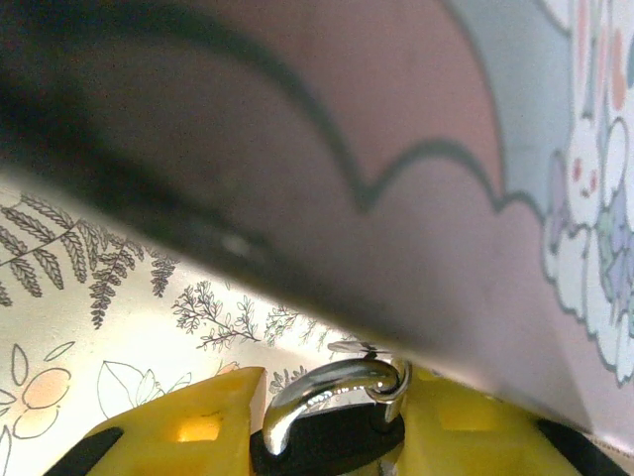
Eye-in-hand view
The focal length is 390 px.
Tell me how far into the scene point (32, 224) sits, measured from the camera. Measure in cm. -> 7.9 cm
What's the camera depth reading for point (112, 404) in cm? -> 10.9 cm
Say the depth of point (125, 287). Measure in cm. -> 10.3 cm
